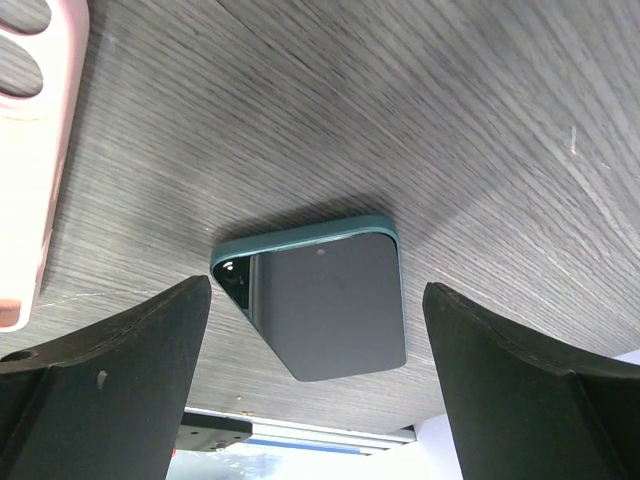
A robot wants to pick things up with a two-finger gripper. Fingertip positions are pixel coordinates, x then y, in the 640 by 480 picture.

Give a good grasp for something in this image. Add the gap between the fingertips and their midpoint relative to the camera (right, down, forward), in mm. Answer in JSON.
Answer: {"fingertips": [[247, 333], [420, 302]], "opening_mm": 90, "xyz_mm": [6, 40, 200]}

